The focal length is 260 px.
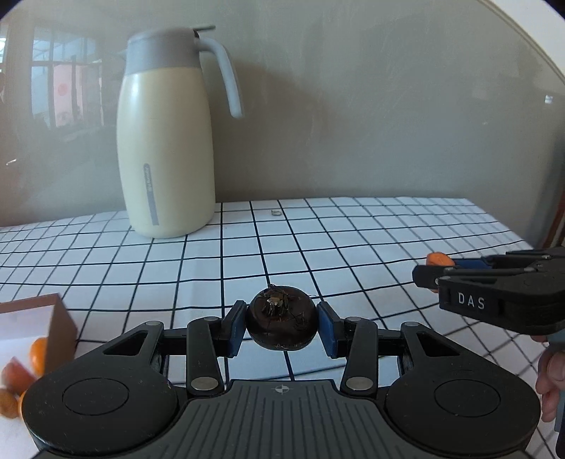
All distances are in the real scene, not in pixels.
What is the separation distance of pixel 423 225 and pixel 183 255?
376 mm

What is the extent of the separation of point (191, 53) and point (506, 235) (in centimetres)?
62.5

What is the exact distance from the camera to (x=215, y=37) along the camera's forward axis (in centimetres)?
31.2

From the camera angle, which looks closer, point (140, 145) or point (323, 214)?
point (140, 145)

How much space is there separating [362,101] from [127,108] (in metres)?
0.38

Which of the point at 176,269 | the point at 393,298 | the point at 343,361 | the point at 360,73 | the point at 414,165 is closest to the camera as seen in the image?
the point at 343,361

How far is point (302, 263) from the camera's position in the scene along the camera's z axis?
0.999 feet

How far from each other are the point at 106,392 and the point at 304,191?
461 millimetres

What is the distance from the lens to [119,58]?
0.950 feet

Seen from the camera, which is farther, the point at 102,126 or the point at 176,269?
the point at 102,126

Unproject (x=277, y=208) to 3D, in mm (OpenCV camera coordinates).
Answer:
(-8, -58, 428)

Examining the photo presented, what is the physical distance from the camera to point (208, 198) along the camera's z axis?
0.35 metres

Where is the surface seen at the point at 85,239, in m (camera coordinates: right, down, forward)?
(-0.299, -0.007, 0.322)

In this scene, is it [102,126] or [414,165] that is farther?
[414,165]

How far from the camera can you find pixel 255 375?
182mm

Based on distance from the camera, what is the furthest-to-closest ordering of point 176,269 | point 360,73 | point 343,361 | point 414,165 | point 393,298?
point 414,165, point 360,73, point 176,269, point 393,298, point 343,361

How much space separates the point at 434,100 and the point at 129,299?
619 mm

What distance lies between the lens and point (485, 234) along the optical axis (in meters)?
0.39

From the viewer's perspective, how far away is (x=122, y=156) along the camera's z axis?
27.9cm

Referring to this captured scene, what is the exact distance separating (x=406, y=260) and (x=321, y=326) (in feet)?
0.79

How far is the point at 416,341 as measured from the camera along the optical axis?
0.257 feet

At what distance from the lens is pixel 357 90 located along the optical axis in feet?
1.30

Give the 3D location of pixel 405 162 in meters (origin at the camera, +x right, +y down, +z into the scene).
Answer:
(0.254, -0.169, 0.485)
